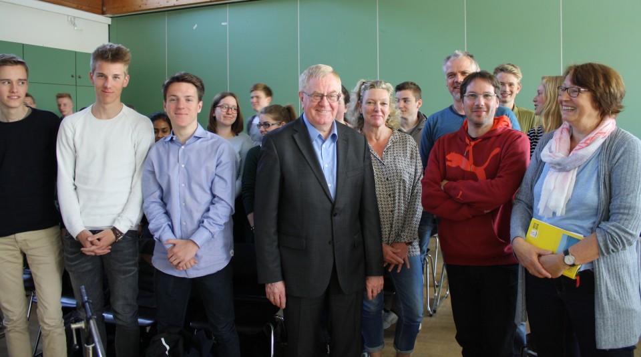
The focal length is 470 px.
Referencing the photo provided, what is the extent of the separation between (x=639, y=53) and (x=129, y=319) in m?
5.45

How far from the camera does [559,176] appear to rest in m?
1.75

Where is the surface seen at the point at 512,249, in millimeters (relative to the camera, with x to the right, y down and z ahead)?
(789, 292, 1950)

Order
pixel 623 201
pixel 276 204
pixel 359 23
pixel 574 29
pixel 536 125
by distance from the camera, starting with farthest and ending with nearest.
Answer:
pixel 359 23 > pixel 574 29 > pixel 536 125 > pixel 276 204 > pixel 623 201

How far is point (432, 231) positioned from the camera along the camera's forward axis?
11.0 ft

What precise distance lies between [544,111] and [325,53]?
4.55 meters

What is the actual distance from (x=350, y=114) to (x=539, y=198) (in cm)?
107

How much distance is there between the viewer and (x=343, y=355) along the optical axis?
2.06 meters

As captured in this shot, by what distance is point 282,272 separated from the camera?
201 centimetres

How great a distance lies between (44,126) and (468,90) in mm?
2063

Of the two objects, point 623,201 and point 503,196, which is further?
point 503,196

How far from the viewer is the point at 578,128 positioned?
176 cm

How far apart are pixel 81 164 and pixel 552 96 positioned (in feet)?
7.76

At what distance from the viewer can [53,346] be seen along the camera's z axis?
237cm

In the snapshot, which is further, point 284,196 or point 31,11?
point 31,11

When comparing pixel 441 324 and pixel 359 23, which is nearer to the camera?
pixel 441 324

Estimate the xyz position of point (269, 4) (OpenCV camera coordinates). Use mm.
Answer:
(-744, -2533, 6906)

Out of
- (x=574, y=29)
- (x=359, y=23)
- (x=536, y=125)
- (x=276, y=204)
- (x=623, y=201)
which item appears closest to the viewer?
(x=623, y=201)

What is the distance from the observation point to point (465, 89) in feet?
7.14

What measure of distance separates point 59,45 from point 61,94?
1058 millimetres

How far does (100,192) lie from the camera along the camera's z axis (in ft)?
7.23

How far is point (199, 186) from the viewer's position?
7.07 ft

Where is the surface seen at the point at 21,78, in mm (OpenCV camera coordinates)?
(-1472, -492, 2336)
